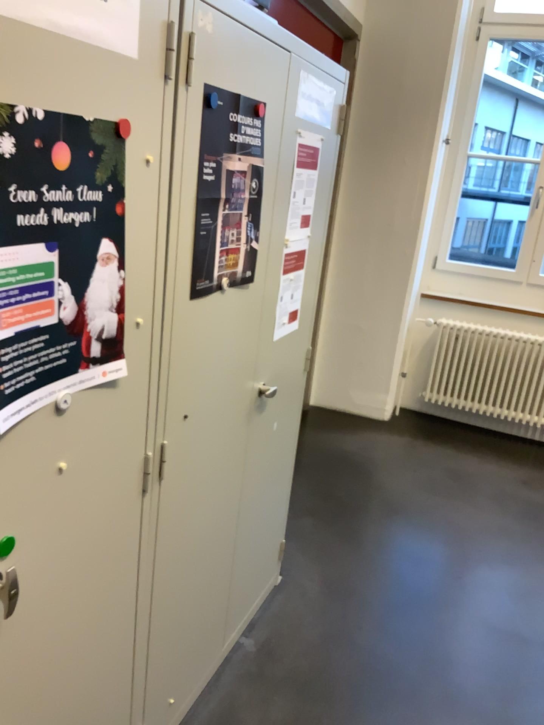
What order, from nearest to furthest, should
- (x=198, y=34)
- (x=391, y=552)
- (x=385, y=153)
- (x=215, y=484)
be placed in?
(x=198, y=34) → (x=215, y=484) → (x=391, y=552) → (x=385, y=153)

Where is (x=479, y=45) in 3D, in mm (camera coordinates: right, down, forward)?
(1361, -2025, 3980)

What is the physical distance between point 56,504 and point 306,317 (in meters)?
1.21

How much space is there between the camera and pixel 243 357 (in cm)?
167

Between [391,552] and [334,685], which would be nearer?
[334,685]

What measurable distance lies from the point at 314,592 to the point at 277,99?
182 cm

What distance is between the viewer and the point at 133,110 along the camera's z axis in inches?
38.3

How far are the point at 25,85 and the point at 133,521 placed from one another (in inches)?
33.6

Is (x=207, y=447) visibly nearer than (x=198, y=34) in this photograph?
No

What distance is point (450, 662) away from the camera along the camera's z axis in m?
2.13

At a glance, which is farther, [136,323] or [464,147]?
[464,147]

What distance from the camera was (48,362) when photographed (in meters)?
0.91

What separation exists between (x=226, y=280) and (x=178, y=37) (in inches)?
21.5

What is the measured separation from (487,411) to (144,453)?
3.42 metres

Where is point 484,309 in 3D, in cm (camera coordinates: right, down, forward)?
(150, -32, 427)

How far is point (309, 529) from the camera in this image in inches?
111

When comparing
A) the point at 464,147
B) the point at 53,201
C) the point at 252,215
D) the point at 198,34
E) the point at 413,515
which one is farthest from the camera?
the point at 464,147

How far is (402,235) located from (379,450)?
4.52 ft

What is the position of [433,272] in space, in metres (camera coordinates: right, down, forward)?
(1.15, -0.59, 4.31)

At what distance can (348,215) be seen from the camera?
3943 mm

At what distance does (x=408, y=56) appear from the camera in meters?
3.63

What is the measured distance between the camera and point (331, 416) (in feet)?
13.9

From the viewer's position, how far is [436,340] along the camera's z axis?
13.9ft
